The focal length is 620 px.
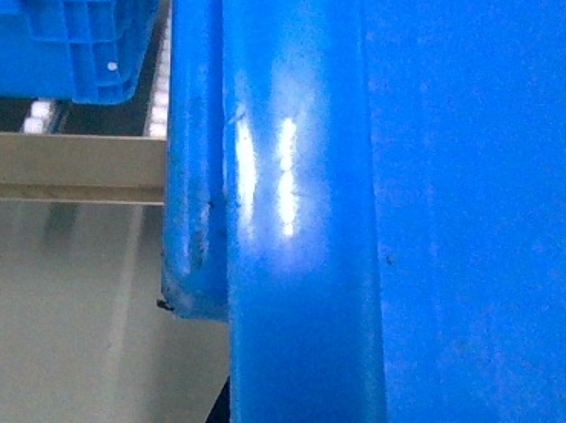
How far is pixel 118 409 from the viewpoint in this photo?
34.66 inches

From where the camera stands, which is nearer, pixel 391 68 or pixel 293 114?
pixel 293 114

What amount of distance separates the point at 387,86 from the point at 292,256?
19.1 centimetres

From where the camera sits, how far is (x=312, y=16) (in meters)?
0.07

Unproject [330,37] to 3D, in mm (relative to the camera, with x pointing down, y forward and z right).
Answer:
(-20, 73, 5)

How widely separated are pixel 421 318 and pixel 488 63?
106 millimetres

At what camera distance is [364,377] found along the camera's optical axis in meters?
0.06

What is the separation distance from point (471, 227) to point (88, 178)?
57.6 centimetres

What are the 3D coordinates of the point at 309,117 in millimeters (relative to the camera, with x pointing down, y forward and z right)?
(-11, 71, 3)

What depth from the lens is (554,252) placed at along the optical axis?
0.24 metres

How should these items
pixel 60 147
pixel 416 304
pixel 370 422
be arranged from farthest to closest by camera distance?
1. pixel 60 147
2. pixel 416 304
3. pixel 370 422

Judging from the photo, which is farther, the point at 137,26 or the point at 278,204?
the point at 137,26

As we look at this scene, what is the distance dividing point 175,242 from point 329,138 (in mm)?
24

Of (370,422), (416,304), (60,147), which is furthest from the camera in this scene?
(60,147)

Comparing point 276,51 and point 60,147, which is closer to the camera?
point 276,51

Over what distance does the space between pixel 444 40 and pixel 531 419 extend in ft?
0.48

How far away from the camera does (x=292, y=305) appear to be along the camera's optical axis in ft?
0.21

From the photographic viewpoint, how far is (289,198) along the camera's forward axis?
0.07m

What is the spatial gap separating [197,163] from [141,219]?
105.6cm

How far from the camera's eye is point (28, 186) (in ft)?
2.39

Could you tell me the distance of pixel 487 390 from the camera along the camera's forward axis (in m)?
0.22

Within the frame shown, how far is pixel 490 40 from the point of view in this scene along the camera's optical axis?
257 mm

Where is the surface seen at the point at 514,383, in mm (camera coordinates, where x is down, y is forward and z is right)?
(61, 222, 82)
